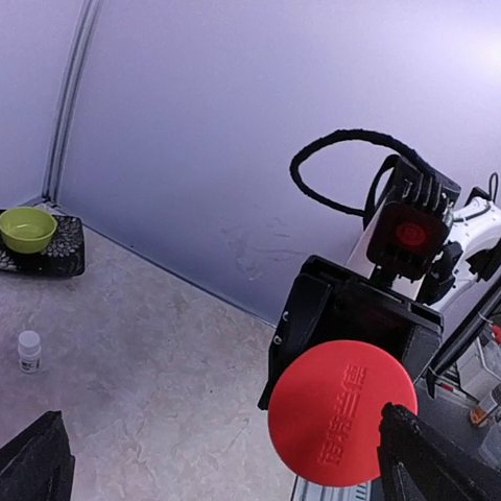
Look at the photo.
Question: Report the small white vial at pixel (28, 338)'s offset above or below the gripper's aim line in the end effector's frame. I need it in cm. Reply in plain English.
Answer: The up/down offset of the small white vial at pixel (28, 338) from the tool axis, in the tool frame, is 20.5cm down.

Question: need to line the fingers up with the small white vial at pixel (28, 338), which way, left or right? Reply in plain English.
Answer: In this image, the small white vial at pixel (28, 338) sits on the gripper's left.

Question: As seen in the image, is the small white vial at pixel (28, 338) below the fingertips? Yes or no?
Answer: No.

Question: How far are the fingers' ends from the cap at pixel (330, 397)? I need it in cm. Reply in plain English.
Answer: Distance from the fingertips to the cap at pixel (330, 397): 4.0cm.

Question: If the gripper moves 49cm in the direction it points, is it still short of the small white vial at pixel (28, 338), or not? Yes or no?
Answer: no

